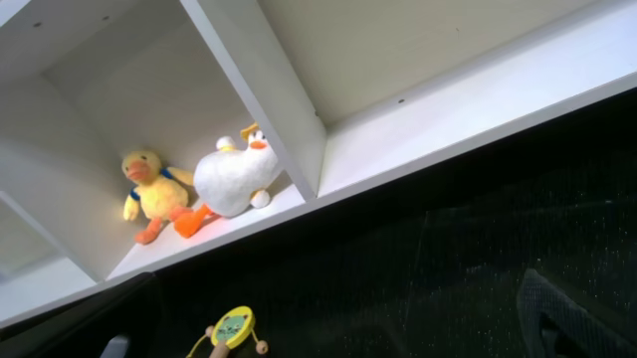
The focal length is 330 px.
Prompt: What is the distance between the camera and the yellow rattle drum located at (234,328)?
A. 0.565 metres
B. 1.462 metres
C. 0.909 metres
D. 0.351 metres
Response: D.

Prompt: Estimate the camera's range to the white goose plush located at (234,178).
A. 0.352 metres
B. 0.223 metres
Response: A.

Prompt: For my depth test, please say which of the point at (34,191) and the yellow duck plush located at (150,194) is the farther object.
A. the point at (34,191)
B. the yellow duck plush located at (150,194)
Response: B.

Prompt: The point at (246,254) — depth?
A. 0.277 metres
B. 0.487 metres
Response: B.

Prompt: The point at (612,155) — depth?
A. 0.151 metres
B. 0.304 metres
C. 0.106 metres
D. 0.214 metres
Response: B.

Prompt: Work out which of the point at (470,248) and the point at (355,34) is closer to the camera.
A. the point at (470,248)
B. the point at (355,34)
Response: A.

